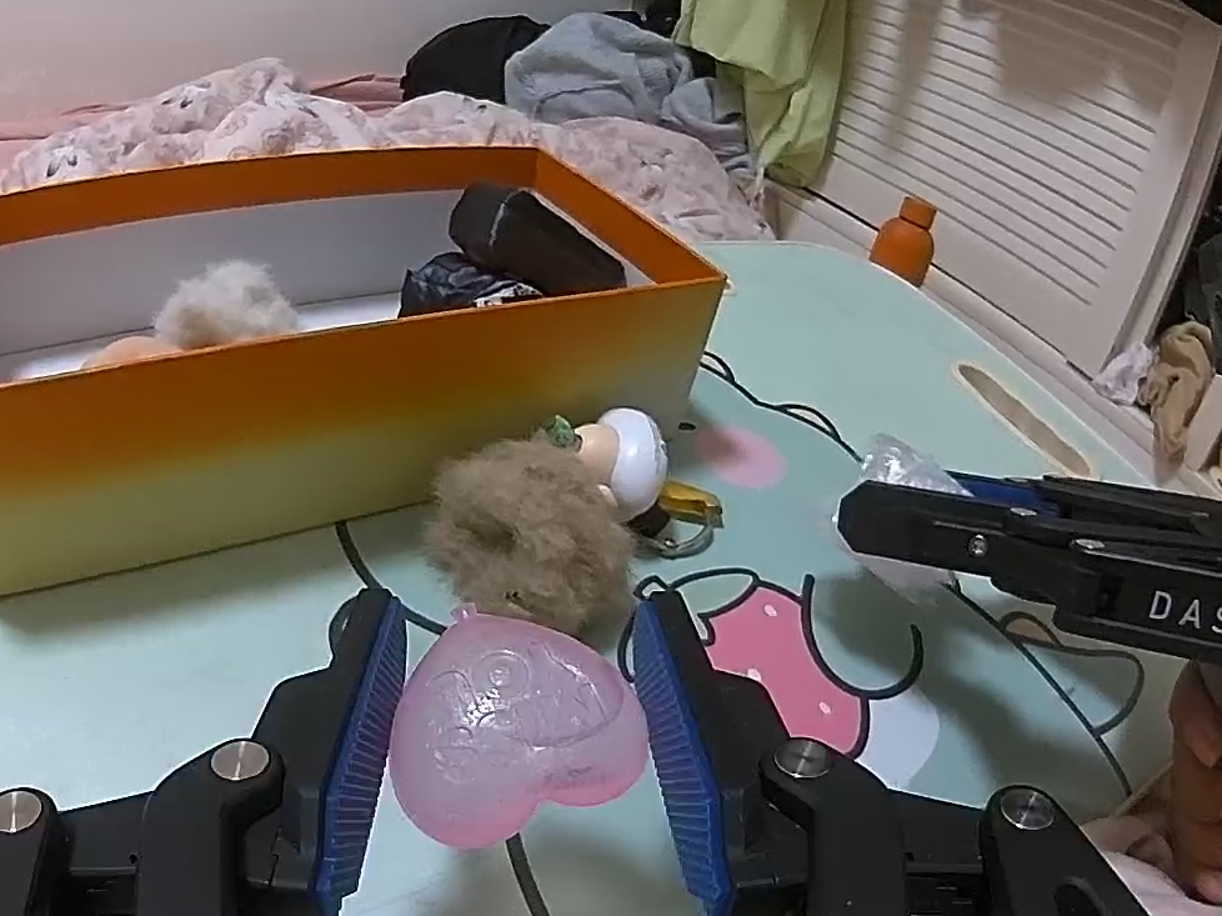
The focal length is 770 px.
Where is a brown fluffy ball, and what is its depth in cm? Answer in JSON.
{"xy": [527, 545], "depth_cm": 18.5}
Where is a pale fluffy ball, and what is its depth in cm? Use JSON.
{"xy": [225, 308], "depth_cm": 23.6}
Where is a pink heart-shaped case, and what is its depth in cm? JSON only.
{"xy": [515, 732], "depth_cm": 11.1}
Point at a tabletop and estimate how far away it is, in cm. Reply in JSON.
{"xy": [44, 707], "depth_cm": 15.5}
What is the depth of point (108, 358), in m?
0.219
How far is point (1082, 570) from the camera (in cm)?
12.3
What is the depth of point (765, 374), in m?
0.331
